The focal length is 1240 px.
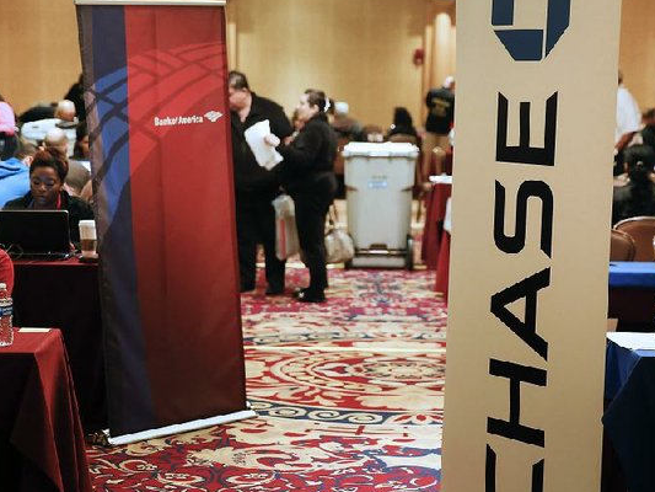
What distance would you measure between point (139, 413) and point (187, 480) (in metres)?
0.65

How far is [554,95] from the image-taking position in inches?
161

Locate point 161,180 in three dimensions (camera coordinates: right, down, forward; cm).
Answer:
(-75, -30, 562)

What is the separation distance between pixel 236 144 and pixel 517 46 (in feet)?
17.2

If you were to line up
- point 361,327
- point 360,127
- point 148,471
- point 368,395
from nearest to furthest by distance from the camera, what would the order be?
point 148,471 → point 368,395 → point 361,327 → point 360,127

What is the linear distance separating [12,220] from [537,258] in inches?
110

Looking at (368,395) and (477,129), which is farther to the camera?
(368,395)

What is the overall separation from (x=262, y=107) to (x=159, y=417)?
4.22 m

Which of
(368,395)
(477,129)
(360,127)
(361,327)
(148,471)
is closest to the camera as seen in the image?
(477,129)

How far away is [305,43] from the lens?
1896 cm

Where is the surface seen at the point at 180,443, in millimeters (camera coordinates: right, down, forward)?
(-669, 895, 5616)

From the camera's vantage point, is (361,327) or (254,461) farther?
(361,327)

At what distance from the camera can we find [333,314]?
8.84 metres

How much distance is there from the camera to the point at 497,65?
423 cm

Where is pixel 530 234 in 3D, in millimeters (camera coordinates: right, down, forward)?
(687, -40, 4181)

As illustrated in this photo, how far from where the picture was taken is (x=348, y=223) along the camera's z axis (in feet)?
36.6

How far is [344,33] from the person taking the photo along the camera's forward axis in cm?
1891

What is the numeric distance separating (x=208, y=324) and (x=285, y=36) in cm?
1350

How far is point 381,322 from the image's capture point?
8.52 meters

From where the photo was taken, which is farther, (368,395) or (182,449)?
(368,395)

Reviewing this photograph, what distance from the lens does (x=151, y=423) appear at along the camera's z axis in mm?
5705

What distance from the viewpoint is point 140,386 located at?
565 cm

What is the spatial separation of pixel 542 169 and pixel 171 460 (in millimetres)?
2209
